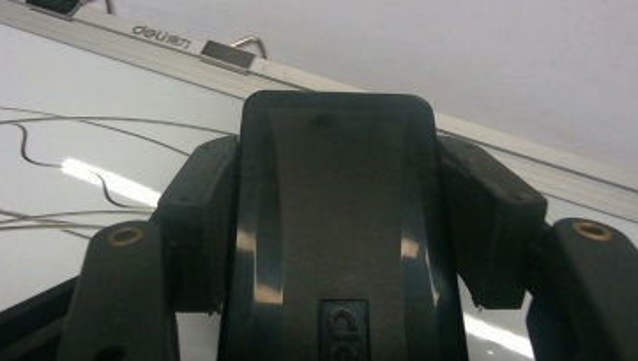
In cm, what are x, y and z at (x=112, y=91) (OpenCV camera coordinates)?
(-7.1, -3.1, 12.8)

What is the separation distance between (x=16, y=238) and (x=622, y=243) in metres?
0.14

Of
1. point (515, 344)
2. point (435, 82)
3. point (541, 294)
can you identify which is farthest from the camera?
point (435, 82)

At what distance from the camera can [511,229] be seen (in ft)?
0.23

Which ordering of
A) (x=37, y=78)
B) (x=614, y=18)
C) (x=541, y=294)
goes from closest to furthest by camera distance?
(x=541, y=294) → (x=37, y=78) → (x=614, y=18)

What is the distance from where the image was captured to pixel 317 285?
73 millimetres

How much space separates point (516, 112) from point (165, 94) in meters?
0.13

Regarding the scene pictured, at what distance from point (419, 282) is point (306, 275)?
2.2 cm

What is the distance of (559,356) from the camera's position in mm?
62

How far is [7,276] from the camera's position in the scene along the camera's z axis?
4.03 inches

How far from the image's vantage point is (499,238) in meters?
0.07

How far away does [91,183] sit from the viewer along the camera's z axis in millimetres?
115

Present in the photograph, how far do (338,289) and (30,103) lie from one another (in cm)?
12.1

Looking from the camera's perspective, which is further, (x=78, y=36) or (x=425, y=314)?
(x=78, y=36)

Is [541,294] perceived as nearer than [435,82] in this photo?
Yes

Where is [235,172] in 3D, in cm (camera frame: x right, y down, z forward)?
(-1.9, -0.2, 8.6)

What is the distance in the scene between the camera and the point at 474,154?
0.09 metres

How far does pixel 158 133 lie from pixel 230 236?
0.06m

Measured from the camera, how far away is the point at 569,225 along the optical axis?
7.0cm

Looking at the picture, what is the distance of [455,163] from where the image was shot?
0.09m

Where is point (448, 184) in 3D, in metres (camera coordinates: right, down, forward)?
(0.029, 0.001, 0.087)

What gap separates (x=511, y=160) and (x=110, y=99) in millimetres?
136

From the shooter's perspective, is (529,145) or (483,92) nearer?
(529,145)
